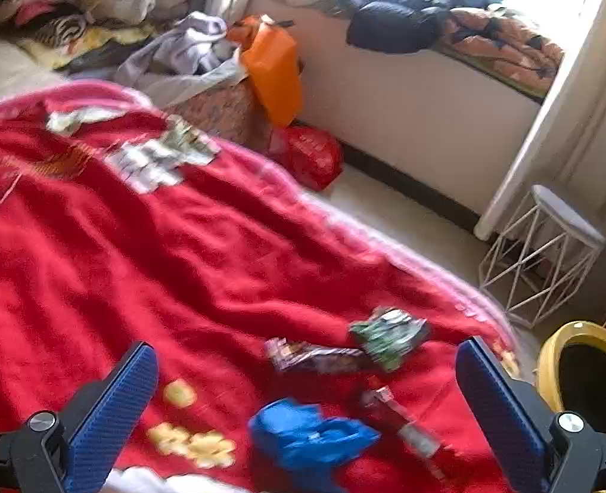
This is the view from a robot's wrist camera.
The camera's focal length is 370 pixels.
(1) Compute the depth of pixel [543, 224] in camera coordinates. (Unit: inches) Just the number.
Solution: 40.4
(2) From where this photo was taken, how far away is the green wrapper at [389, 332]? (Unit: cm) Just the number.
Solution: 27.5
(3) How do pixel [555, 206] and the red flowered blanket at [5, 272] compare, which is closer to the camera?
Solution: red flowered blanket at [5, 272]
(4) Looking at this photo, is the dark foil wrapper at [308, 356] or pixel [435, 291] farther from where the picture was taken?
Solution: pixel [435, 291]
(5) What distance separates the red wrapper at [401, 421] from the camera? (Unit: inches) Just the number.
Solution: 8.3
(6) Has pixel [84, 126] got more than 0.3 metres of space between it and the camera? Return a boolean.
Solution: True
